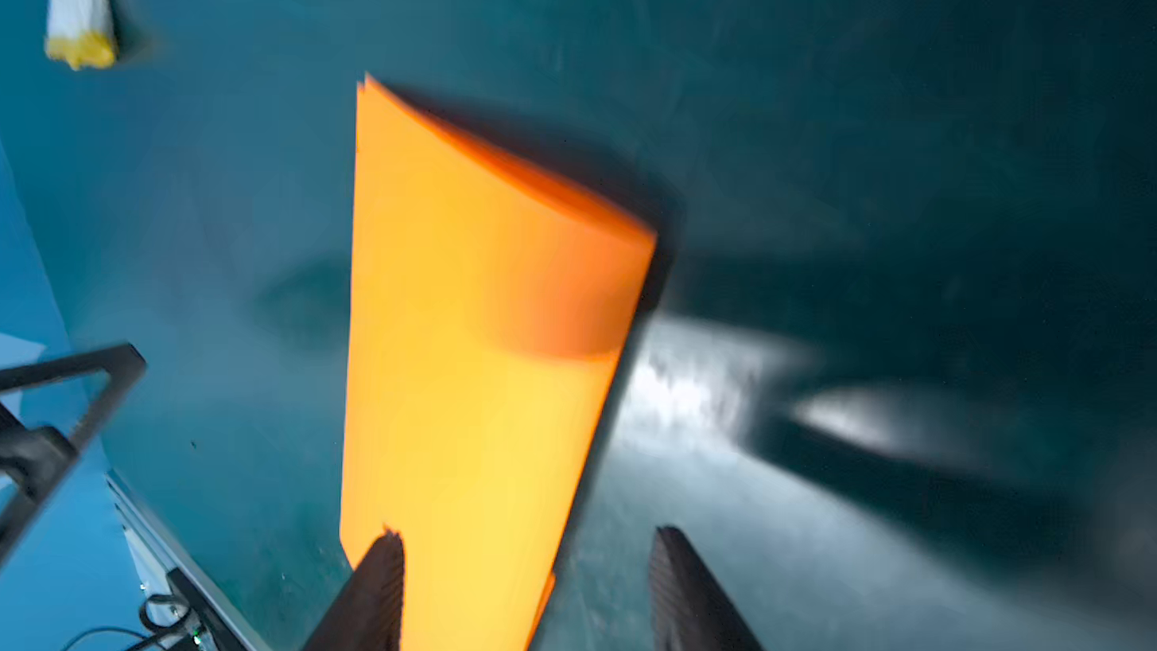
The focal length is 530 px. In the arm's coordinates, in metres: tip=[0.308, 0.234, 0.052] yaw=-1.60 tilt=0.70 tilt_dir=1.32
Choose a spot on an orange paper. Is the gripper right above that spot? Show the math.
Orange paper: at (500, 264)
Where the gripper would land: (618, 445)
Error right in the image ≈ -0.032 m
Error up in the image ≈ 0.035 m
Image right, in the arm's axes = (cos(yaw), sin(yaw)) = (cos(-1.60), sin(-1.60)) = (-0.029, -1.000)
Image up, in the arm's axes = (-sin(yaw), cos(yaw)) = (1.000, -0.029)
Move = error right * image right + error up * image up = -0.032 * (-0.029, -1.000) + 0.035 * (1.000, -0.029) = (0.036, 0.031) m
Goal = tip + move = (0.308, 0.234) + (0.036, 0.031) = (0.344, 0.265) m
Length of the move = sqrt(0.036^2 + 0.031^2) = 0.048 m
Lined up (within 0.02 m)? 0.048 >= 0.02, so no
